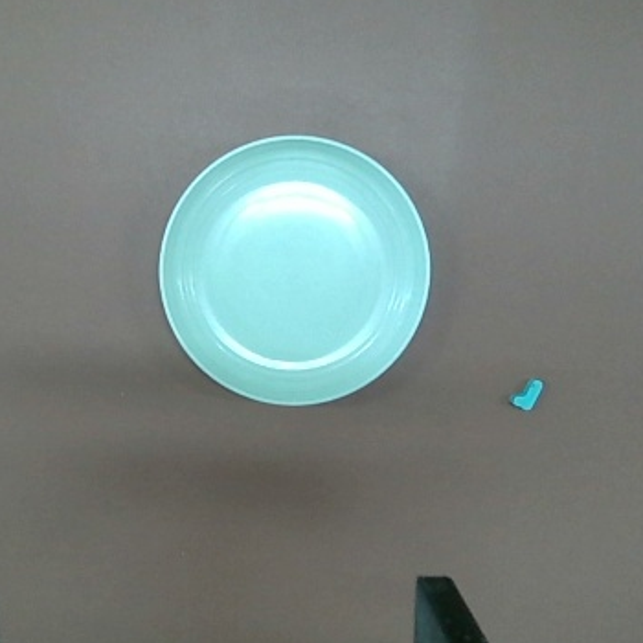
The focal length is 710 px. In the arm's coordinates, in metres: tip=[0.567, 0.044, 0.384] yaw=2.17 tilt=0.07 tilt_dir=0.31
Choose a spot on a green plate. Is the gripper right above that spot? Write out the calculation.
Green plate: pixel (293, 250)
Where the gripper would land: (248, 324)
Error right in the picture: about 0.034 m
Error up in the picture: about 0.055 m
Picture right, in the arm's axes = (cos(yaw), sin(yaw)) = (cos(2.17), sin(2.17)) = (-0.564, 0.826)
Picture up, in the arm's axes = (-sin(yaw), cos(yaw)) = (-0.826, -0.564)
Move = error right * picture right + error up * picture up = 0.034 * (-0.564, 0.826) + 0.055 * (-0.826, -0.564) = (-0.065, -0.003) m
New position = tip + move = (0.567, 0.044) + (-0.065, -0.003) = (0.502, 0.041) m
Length of the move = sqrt((-0.065)^2 + (-0.003)^2) = 0.065 m
Lined up (within 0.02 m)? 0.065 >= 0.02, so no
